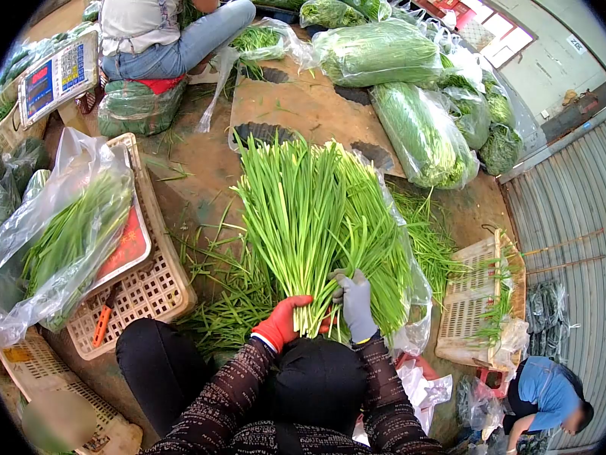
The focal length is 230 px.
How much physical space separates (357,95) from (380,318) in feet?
3.450

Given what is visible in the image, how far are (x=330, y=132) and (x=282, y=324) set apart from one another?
73.5 centimetres

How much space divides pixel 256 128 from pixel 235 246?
1.398 feet

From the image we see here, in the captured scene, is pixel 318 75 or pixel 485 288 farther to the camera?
pixel 318 75

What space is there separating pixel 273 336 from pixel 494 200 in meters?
2.089

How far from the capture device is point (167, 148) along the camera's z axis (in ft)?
2.455

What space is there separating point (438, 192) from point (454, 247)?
328 mm

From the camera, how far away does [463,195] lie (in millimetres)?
1375

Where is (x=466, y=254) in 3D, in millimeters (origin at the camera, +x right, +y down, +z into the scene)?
(806, 129, 938)

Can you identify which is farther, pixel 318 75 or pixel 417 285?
pixel 318 75

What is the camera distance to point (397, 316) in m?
0.544

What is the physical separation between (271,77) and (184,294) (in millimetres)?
990

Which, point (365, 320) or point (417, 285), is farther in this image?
point (417, 285)

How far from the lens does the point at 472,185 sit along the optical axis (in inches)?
56.38

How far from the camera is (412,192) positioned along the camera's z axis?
3.651 ft

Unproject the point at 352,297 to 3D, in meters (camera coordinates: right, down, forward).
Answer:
(0.092, 0.129, 0.410)

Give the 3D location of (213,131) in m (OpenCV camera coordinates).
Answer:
(-0.366, -0.386, 0.835)

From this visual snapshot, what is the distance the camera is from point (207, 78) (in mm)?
889

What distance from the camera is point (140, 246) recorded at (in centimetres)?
40.0

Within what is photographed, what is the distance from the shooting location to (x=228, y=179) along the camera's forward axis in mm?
801

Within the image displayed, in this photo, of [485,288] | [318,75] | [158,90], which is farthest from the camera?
[318,75]

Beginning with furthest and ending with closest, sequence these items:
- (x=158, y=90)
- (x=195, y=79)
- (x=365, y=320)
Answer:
(x=195, y=79)
(x=158, y=90)
(x=365, y=320)

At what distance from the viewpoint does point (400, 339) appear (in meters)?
0.637
